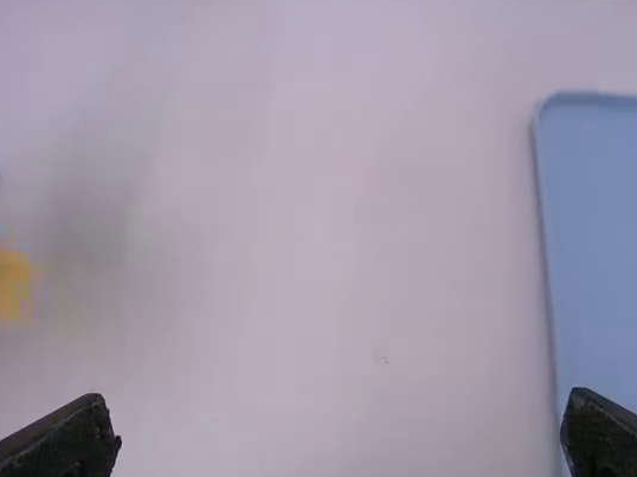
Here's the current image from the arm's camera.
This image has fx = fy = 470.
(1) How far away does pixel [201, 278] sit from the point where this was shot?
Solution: I'd estimate 29 centimeters.
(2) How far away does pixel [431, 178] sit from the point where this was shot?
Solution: I'd estimate 32 centimeters.
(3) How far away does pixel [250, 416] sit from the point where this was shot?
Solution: I'd estimate 25 centimeters.
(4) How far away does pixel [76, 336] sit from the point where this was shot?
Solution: I'd estimate 27 centimeters.
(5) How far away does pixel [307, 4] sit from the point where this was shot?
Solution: I'd estimate 41 centimeters.
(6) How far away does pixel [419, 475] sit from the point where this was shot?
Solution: I'd estimate 23 centimeters.
